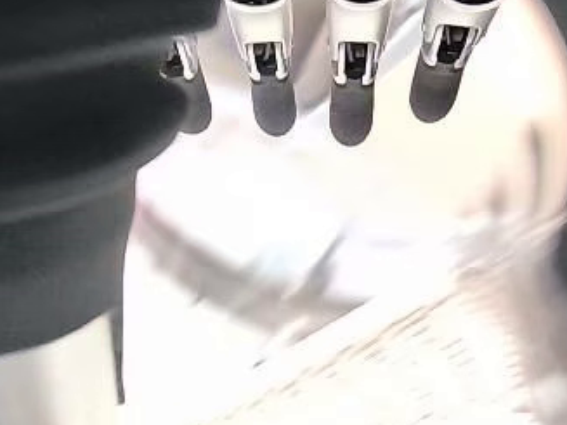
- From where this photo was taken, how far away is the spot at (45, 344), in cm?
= 6.4
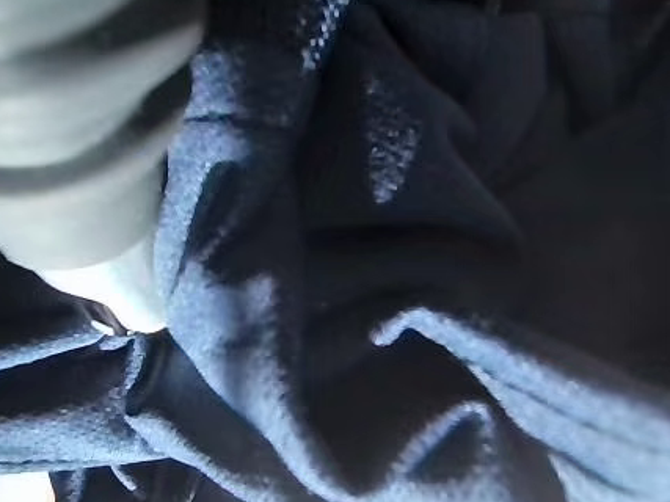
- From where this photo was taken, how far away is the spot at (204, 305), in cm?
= 6.8
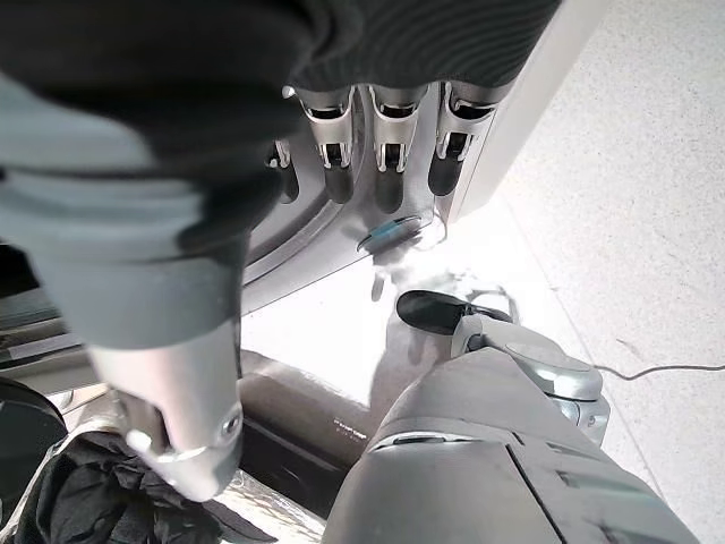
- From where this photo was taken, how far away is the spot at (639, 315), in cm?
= 57.8
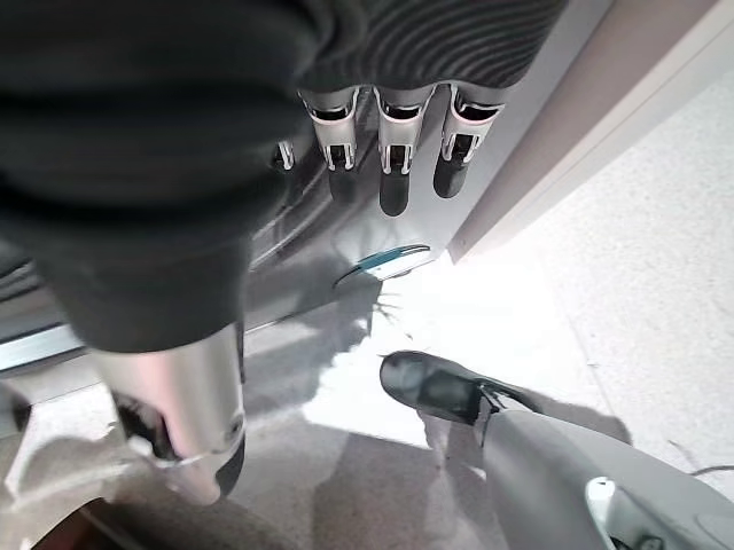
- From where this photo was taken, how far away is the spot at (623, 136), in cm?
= 20.9
